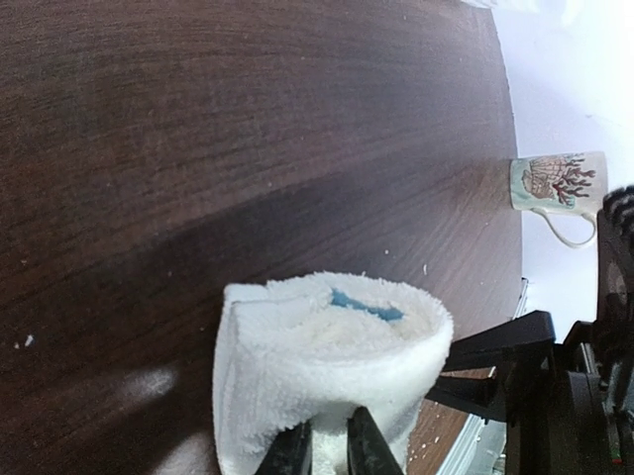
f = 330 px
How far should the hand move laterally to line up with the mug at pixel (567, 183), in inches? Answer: For the mug at pixel (567, 183): 12.0 in to the right.
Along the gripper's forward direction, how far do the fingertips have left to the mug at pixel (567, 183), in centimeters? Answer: 28.7 cm ahead.
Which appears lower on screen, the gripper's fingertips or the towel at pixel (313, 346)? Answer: The gripper's fingertips are lower in the picture.
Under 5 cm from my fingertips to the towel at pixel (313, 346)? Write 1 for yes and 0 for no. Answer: 1
